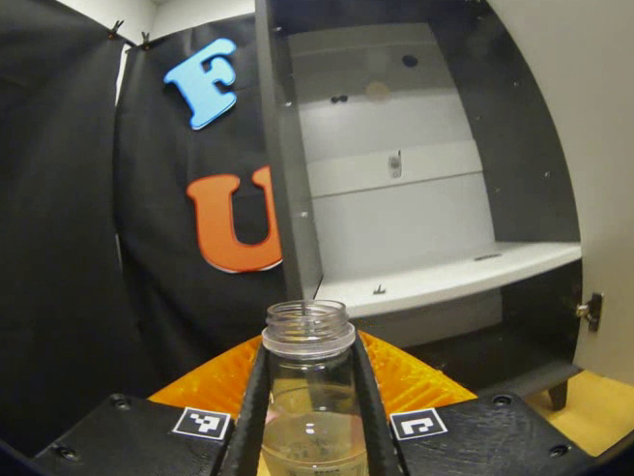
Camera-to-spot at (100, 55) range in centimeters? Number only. 71.0
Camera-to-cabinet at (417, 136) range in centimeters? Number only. 55.8
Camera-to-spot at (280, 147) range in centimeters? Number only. 32.3
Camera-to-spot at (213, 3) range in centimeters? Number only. 131.2
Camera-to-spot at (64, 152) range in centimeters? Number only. 64.5
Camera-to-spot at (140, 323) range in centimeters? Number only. 83.9
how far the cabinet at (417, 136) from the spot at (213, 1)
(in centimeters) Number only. 183.6
